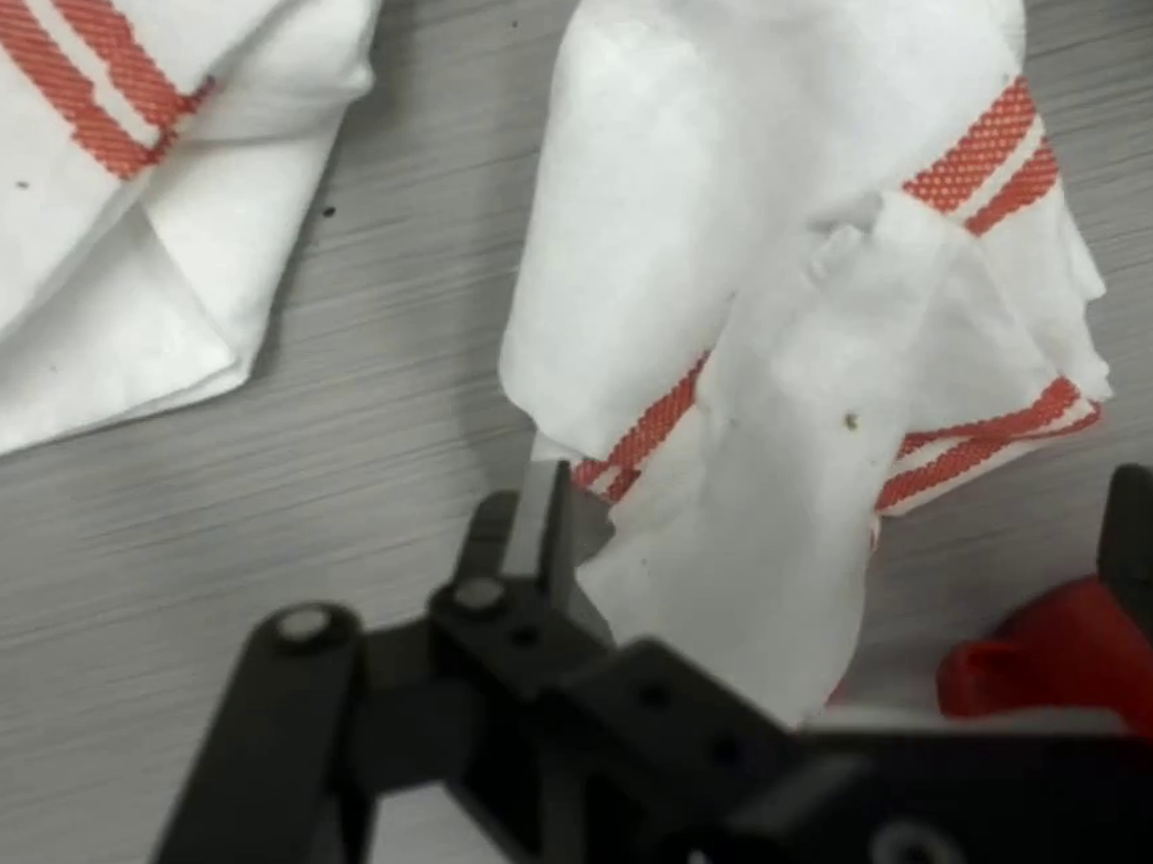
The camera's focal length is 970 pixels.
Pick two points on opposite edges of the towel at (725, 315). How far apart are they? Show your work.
Physical size ≈ 11.2 cm
Edges: (511, 315), (1084, 315)
Size in the image = 1084 - 511 = 573 px
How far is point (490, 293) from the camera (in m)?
0.229
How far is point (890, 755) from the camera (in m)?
0.085
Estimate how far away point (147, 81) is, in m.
0.179
